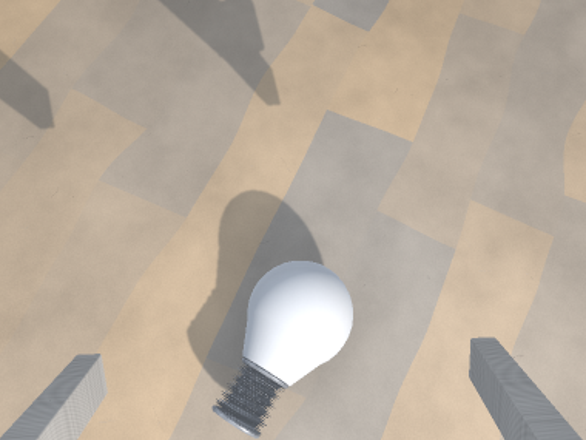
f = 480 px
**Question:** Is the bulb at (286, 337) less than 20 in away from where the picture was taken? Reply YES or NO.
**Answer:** YES

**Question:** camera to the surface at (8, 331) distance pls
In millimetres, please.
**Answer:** 252

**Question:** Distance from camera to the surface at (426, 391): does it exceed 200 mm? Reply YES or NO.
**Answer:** YES

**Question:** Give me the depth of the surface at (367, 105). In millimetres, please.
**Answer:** 306

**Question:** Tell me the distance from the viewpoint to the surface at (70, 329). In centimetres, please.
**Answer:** 25.3

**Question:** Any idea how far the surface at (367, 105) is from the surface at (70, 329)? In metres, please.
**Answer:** 0.213

